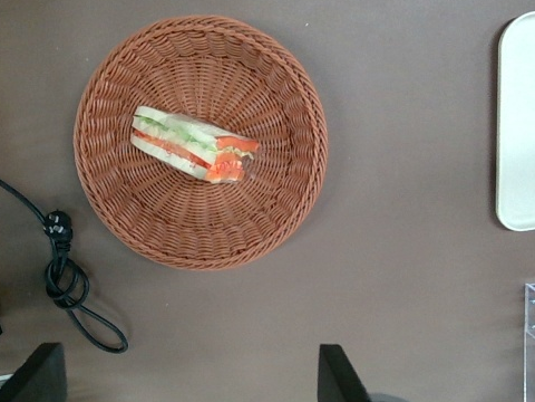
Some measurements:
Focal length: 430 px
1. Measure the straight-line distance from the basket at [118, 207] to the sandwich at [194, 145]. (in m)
0.155 m
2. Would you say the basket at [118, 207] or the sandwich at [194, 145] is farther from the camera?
the basket
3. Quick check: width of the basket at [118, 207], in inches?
11.5 in
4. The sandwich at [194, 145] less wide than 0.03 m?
no
